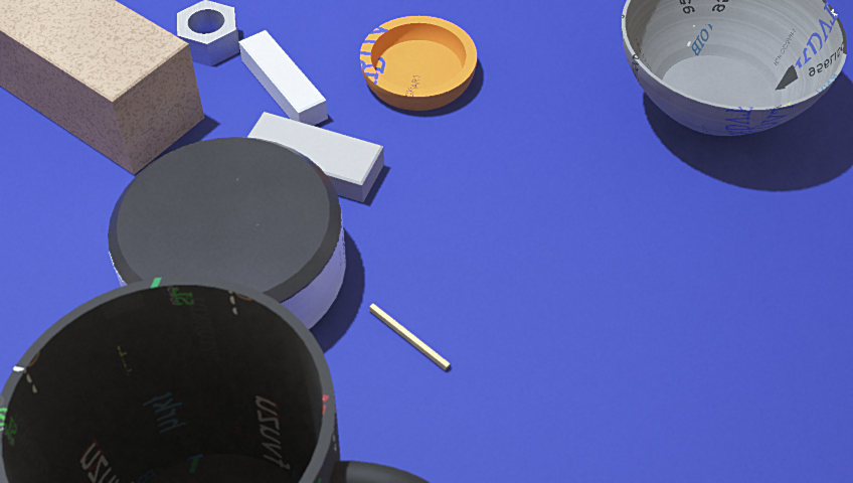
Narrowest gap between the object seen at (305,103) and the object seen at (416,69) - 2.2 cm
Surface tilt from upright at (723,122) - 22 degrees
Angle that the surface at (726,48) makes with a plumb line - 43 degrees
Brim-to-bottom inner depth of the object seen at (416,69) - 0.9 cm
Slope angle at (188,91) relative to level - 90 degrees
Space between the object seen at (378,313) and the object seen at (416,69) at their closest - 10.1 cm
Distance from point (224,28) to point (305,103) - 5.9 cm
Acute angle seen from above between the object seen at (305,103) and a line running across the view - 56 degrees
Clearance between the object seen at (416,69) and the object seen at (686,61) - 6.4 cm
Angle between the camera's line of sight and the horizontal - 52 degrees
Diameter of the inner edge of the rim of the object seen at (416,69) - 4.2 cm
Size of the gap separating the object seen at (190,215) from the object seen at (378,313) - 1.3 cm
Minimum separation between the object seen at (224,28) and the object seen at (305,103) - 0.6 cm
